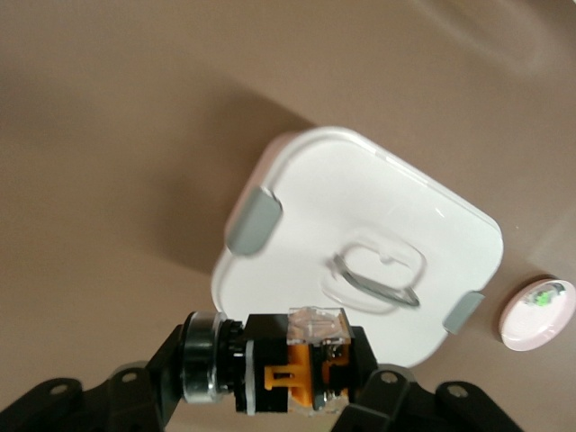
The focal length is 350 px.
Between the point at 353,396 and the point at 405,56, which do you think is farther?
the point at 405,56

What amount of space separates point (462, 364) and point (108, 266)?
2.411ft

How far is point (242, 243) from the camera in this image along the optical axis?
32.8 cm

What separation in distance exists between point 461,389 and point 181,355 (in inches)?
3.82

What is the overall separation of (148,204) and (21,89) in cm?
17.6

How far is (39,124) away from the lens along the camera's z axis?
1.256ft

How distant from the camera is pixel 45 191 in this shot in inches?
16.16

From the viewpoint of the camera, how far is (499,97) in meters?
0.519

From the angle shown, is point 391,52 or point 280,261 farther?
point 391,52

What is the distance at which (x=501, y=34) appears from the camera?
0.481 metres

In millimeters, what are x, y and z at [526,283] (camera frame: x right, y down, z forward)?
(481, 129, 707)

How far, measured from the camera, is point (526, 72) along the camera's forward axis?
20.22 inches

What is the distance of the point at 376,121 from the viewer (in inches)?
19.05

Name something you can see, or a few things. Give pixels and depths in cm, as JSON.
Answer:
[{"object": "orange switch", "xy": [293, 361], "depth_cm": 12.9}]

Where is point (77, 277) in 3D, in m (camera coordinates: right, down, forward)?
(-0.284, 0.077, 0.461)

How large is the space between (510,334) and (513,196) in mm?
333

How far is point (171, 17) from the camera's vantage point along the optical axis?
1.232 feet

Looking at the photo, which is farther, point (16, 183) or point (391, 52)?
point (391, 52)
